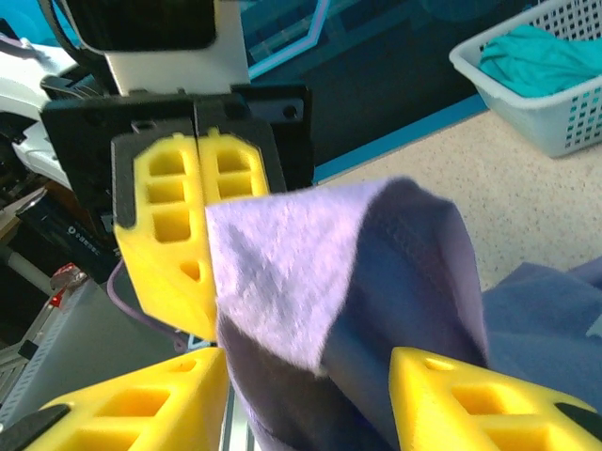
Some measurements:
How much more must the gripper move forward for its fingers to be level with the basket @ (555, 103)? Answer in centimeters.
31.7 centimeters

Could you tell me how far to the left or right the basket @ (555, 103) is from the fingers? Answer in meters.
Right by 0.251 meters

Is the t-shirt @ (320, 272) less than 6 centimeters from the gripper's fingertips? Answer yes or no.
Yes

